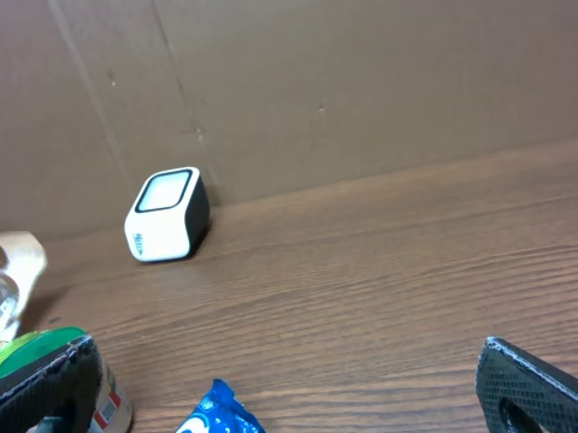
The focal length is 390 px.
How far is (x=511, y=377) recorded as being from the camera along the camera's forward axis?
8.1 cm

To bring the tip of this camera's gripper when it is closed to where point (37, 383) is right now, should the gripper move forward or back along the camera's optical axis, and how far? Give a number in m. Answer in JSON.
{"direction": "back", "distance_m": 0.023}

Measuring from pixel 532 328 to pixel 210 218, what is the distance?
455 mm

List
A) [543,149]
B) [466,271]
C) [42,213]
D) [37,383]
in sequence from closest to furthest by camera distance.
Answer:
1. [37,383]
2. [466,271]
3. [543,149]
4. [42,213]

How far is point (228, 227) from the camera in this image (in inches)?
22.55

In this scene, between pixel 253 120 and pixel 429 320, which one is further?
pixel 253 120

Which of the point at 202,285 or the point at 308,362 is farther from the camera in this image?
the point at 202,285

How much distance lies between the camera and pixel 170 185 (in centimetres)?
54.7

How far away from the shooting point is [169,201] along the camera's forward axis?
0.52 meters

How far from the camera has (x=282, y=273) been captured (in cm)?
43.9

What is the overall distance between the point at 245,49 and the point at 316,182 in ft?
0.74

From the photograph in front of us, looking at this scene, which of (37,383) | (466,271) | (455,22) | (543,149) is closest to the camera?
(37,383)

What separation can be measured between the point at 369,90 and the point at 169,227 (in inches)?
13.34

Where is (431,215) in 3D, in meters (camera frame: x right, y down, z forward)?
(0.173, -0.001, 0.473)

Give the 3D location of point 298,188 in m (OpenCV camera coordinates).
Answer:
(0.015, -0.046, 0.639)

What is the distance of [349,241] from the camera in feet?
1.53

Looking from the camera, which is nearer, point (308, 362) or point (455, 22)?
point (308, 362)

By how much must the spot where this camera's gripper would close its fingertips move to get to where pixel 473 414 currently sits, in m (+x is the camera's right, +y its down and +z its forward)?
(0.120, 0.093, 0.156)

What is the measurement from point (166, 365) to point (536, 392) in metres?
0.34

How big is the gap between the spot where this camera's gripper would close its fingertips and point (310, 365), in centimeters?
23.9

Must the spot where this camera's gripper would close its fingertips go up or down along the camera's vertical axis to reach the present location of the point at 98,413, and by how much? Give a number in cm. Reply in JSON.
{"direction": "down", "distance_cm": 10.3}

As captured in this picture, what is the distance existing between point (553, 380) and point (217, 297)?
38.3 cm

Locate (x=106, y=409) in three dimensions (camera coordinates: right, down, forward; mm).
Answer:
(-132, 140, 280)

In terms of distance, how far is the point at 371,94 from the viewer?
1.852ft

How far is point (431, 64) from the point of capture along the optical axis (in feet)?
1.78

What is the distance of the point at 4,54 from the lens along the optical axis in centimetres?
56.8
